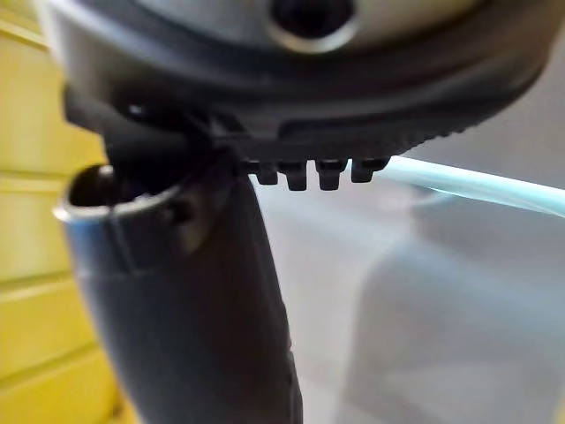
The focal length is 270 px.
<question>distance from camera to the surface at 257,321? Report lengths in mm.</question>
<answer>64 mm</answer>
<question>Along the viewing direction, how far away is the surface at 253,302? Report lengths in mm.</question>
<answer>63 mm</answer>
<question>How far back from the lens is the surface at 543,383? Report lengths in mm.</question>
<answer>198 mm</answer>
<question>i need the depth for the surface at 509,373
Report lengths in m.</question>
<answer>0.208 m</answer>
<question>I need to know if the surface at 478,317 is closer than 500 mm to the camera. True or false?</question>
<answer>true</answer>
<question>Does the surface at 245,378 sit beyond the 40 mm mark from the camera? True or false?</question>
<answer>true</answer>
